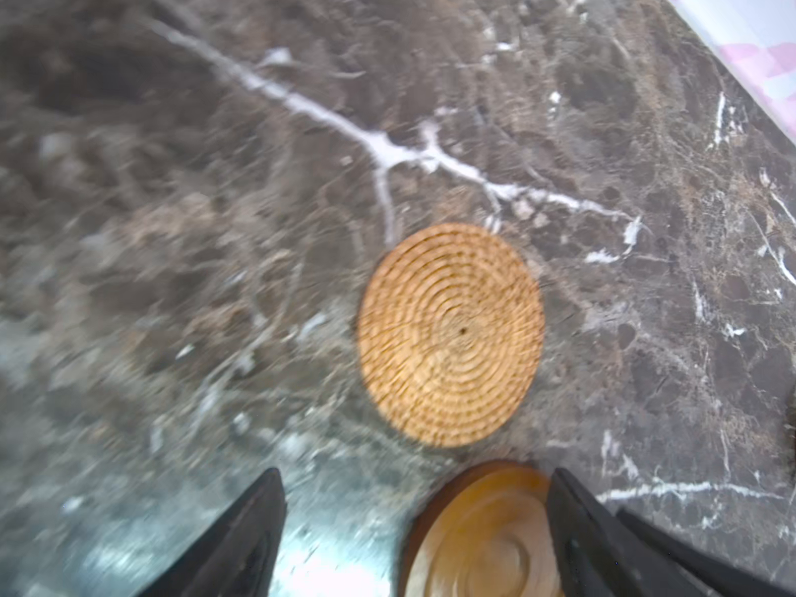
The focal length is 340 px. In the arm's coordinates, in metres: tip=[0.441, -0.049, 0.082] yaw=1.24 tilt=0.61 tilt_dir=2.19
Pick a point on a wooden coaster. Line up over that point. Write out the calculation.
Wooden coaster: pixel (478, 547)
Where the gripper would land: (353, 412)
Error right in the image ≈ 0.065 m
Error up in the image ≈ -0.072 m
Image right, in the arm's axes = (cos(yaw), sin(yaw)) = (cos(1.24), sin(1.24)) = (0.325, 0.946)
Image up, in the arm's axes = (-sin(yaw), cos(yaw)) = (-0.946, 0.325)
Move = error right * image right + error up * image up = 0.065 * (0.325, 0.946) + (-0.072) * (-0.946, 0.325) = (0.089, 0.038) m
Target = tip + move = (0.441, -0.049) + (0.089, 0.038) = (0.530, -0.011) m
Distance to move = sqrt(0.089^2 + 0.038^2) = 0.097 m
Lined up before the move (within 0.02 m)? 0.097 >= 0.02, so no
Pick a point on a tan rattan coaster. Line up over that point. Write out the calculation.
Tan rattan coaster: pixel (450, 318)
Where the gripper would land: (353, 412)
Error right in the image ≈ 0.050 m
Error up in the image ≈ 0.040 m
Image right, in the arm's axes = (cos(yaw), sin(yaw)) = (cos(1.24), sin(1.24)) = (0.325, 0.946)
Image up, in the arm's axes = (-sin(yaw), cos(yaw)) = (-0.946, 0.325)
Move = error right * image right + error up * image up = 0.050 * (0.325, 0.946) + 0.040 * (-0.946, 0.325) = (-0.022, 0.060) m
Target = tip + move = (0.441, -0.049) + (-0.022, 0.060) = (0.419, 0.011) m
Distance to move = sqrt((-0.022)^2 + 0.060^2) = 0.064 m
Lined up before the move (within 0.02 m)? 0.064 >= 0.02, so no
